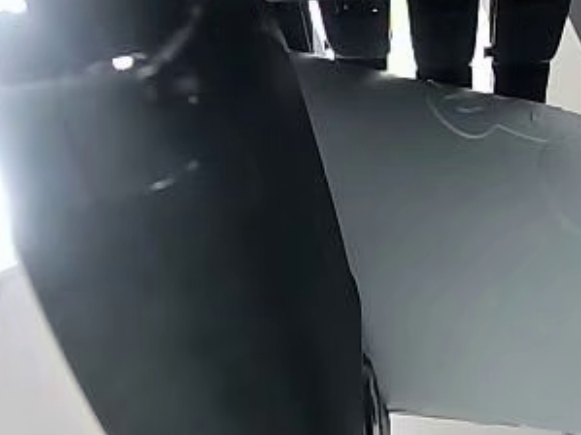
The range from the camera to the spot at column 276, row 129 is 6.3cm.
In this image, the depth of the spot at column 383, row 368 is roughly 8.8cm.
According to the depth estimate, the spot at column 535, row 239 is 9.1cm from the camera.
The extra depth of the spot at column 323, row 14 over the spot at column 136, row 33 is 6.4cm.
